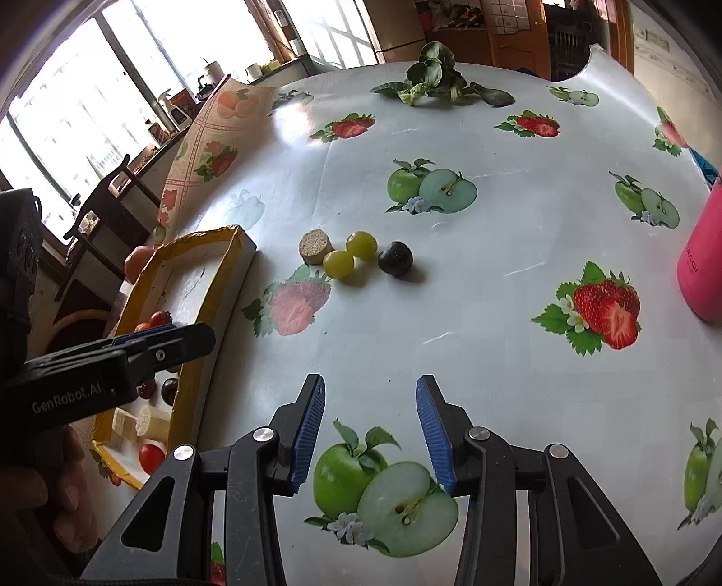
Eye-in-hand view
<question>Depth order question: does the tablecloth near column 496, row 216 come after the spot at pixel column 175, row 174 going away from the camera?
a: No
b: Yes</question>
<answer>a</answer>
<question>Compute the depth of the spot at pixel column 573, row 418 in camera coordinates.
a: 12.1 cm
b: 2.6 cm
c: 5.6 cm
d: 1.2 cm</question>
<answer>a</answer>
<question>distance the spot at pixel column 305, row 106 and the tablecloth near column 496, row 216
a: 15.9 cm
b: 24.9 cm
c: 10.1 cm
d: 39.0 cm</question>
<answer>d</answer>
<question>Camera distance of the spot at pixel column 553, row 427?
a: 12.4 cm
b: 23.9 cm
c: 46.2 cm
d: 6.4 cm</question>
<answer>a</answer>
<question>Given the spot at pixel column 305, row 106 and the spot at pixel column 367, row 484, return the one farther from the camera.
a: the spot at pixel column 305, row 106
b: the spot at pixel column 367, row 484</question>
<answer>a</answer>
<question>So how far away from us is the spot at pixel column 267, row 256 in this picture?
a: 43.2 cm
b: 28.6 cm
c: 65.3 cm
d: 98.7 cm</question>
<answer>b</answer>
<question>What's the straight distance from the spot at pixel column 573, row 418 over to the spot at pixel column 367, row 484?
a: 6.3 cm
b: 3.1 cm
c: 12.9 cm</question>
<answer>c</answer>
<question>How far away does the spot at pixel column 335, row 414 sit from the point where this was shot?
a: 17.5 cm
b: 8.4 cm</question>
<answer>a</answer>
